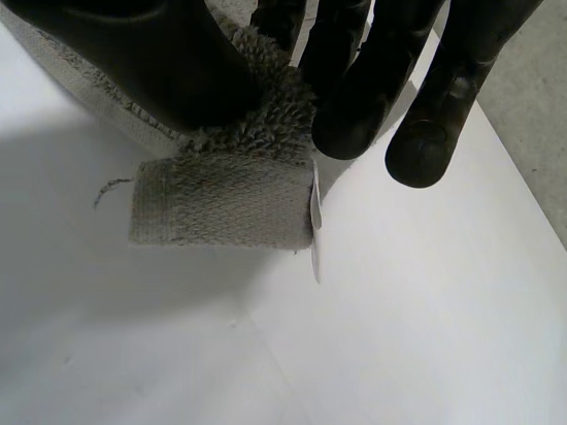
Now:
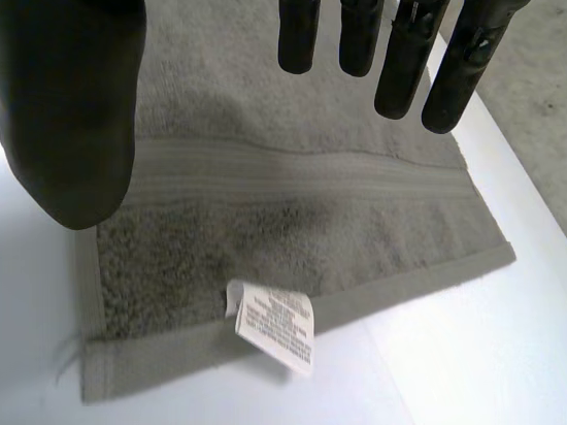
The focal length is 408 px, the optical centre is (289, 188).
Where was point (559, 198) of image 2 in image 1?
[516, 136]
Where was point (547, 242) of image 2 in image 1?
[503, 187]
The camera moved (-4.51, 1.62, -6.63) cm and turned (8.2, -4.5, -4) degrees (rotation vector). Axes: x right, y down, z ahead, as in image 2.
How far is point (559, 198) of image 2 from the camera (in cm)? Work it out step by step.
Same point in image 1: (516, 136)
Lens distortion: small
Corrected for the turn = (516, 136) rotated by (-8.2, 4.5, 4) degrees = (560, 211)
Shift in y = 211 - 198 = 13 px
Pixels from centre = 211 - 188 = 23 px
Depth = (focal length * move down - pixels from centre * move ahead) / shift = (408 * 1.62 - 23 * (-6.63)) / 13 = (660.96 - (-152.49)) / 13 = 813.45 / 13 = 62.6 cm
